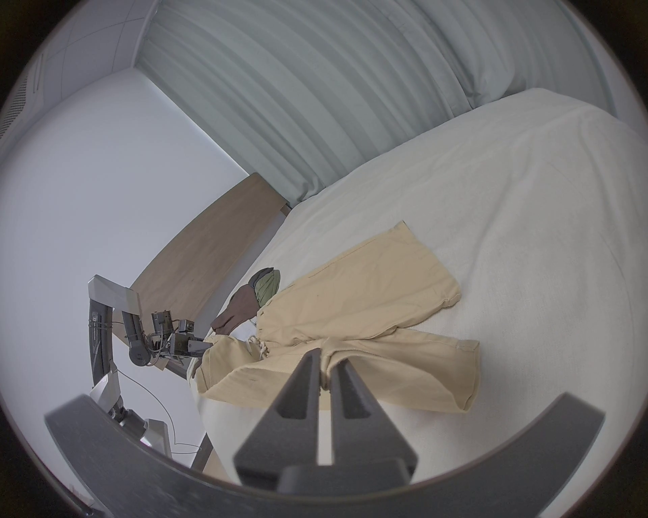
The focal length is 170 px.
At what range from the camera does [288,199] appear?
56.16 inches

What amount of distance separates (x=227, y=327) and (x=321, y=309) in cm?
41.1

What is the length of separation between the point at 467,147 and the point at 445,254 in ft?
1.473

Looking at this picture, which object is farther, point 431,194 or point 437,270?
point 431,194

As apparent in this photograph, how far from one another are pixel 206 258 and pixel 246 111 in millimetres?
1083

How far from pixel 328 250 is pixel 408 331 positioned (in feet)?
1.150

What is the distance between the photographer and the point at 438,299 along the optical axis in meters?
0.185

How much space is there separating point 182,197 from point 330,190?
1.034 m

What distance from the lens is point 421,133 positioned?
802mm

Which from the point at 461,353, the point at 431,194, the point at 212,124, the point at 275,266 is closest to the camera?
the point at 461,353

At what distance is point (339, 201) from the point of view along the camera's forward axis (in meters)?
0.795

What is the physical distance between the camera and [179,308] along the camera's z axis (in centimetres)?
77.9

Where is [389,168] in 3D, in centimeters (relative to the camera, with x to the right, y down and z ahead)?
(29.1, -39.6, 68.1)

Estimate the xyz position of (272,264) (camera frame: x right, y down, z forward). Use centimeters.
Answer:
(-23.8, 2.3, 80.7)

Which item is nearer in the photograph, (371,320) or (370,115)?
(371,320)

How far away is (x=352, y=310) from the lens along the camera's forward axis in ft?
0.930

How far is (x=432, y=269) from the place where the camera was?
9.13 inches

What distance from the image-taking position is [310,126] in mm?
968

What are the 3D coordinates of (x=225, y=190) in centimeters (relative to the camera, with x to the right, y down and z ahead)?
(-76.4, -54.4, 120.6)

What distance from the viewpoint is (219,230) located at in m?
1.060

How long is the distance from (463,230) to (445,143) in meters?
0.519

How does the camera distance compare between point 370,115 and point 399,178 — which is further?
point 370,115

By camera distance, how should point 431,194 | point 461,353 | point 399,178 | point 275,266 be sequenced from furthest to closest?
point 275,266
point 399,178
point 431,194
point 461,353
